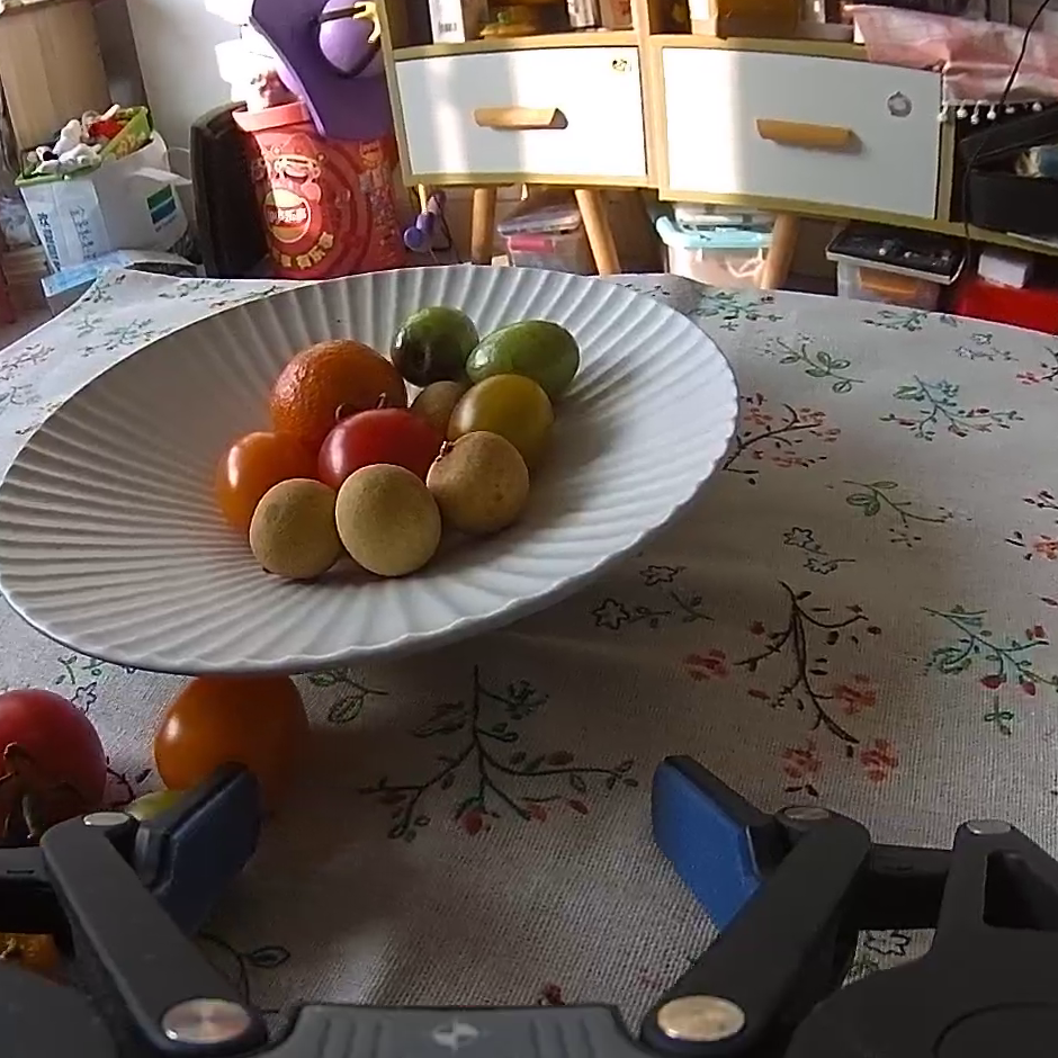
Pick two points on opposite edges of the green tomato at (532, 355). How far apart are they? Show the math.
Physical size ≈ 2.3 cm
Opposite edges: (479, 344), (577, 366)
Apparent size = √((577 − 479)² + (366 − 344)²) = 100 px
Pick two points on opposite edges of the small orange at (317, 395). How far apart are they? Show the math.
Physical size ≈ 3.0 cm
Opposite edges: (272, 418), (389, 361)
Apparent size = √((389 − 272)² + (418 − 361)²) = 130 px
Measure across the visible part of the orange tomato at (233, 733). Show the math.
Physical size ≈ 2.4 cm
Opposite edges: (161, 721), (305, 746)
Apparent size = √((305 − 161)² + (746 − 721)²) = 146 px
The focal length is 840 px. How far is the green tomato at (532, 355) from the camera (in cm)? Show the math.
Distance from the camera = focal length × physical size / apparent size = 840 × 2.3 / 100 = 19.3 cm
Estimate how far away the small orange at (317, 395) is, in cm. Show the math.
Distance from the camera = focal length × physical size / apparent size = 840 × 3.0 / 130 = 19.4 cm
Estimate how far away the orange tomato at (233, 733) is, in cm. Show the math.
Distance from the camera = focal length × physical size / apparent size = 840 × 2.4 / 146 = 13.8 cm
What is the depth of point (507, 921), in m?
0.112
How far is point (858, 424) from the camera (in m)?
0.202
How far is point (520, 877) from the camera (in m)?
0.118
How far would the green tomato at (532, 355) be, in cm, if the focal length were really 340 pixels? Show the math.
Distance from the camera = focal length × physical size / apparent size = 340 × 2.3 / 100 = 7.8 cm
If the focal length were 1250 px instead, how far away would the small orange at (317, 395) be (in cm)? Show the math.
Distance from the camera = focal length × physical size / apparent size = 1250 × 3.0 / 130 = 28.8 cm
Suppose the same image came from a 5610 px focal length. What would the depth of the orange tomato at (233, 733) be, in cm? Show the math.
Distance from the camera = focal length × physical size / apparent size = 5610 × 2.4 / 146 = 92.2 cm
